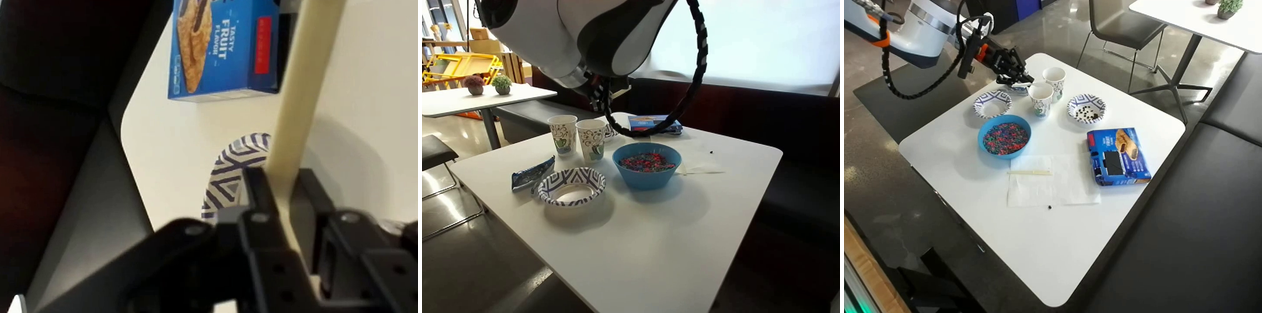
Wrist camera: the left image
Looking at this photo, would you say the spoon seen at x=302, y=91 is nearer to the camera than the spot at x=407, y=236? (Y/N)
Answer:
N
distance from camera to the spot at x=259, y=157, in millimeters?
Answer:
440
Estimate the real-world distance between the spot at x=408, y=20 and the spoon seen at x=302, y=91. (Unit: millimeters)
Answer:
242
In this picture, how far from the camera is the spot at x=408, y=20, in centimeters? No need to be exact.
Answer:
34
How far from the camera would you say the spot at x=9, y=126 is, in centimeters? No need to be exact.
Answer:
132
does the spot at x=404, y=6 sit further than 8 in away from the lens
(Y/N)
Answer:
Y
